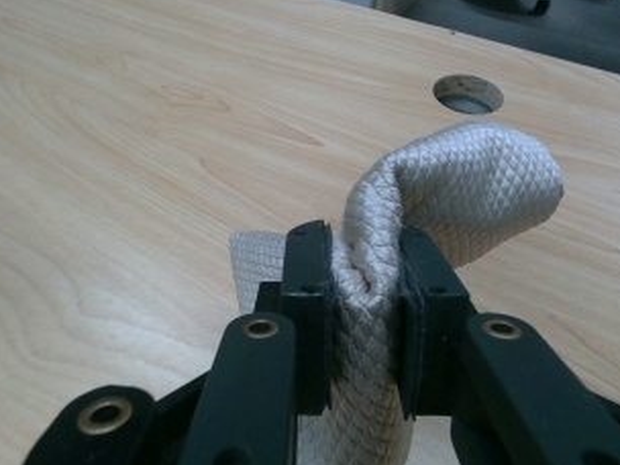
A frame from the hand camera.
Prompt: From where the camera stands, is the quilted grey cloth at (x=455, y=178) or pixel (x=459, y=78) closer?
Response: the quilted grey cloth at (x=455, y=178)

